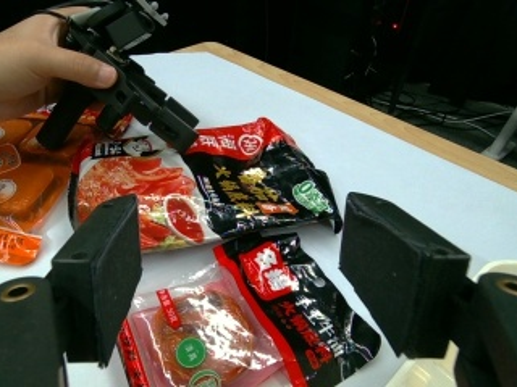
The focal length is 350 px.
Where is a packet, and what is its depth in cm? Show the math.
Position in the image: (243, 186)
Endpoints: (69, 199), (323, 172)
Size in pixels = sqrt((323 - 69)^2 + (199 - 172)^2) = 255 px
Actual size ≈ 22.1 cm
Distance from the camera = focal length * actual size / size in pixels = 350 * 22.1 / 255 = 30.3 cm
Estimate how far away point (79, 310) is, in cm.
7.0
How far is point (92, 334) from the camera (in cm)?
7.1
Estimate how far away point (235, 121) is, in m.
0.42
